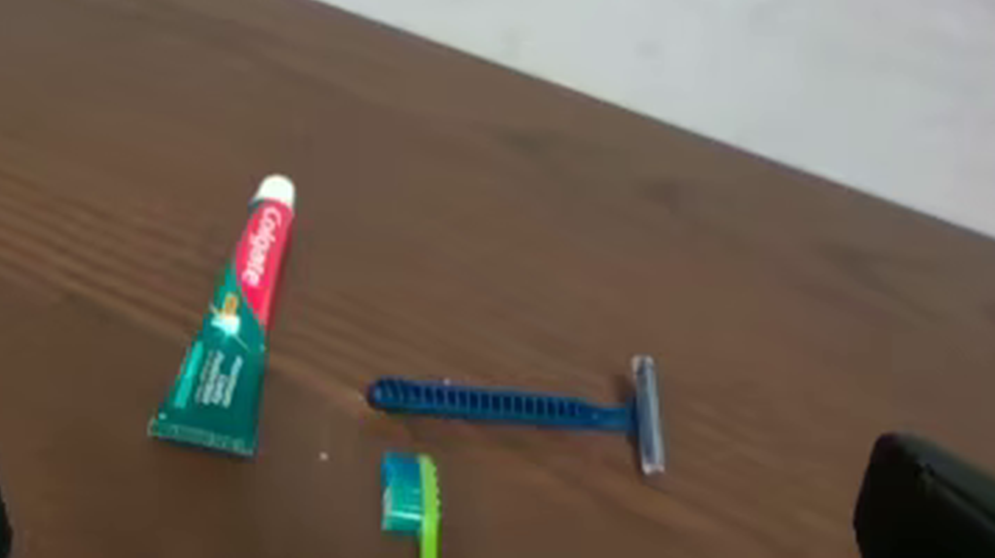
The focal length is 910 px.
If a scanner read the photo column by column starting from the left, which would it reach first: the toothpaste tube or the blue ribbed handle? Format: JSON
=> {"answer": "the toothpaste tube"}
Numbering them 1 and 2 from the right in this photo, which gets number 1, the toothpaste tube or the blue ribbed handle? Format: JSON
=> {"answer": "the blue ribbed handle"}
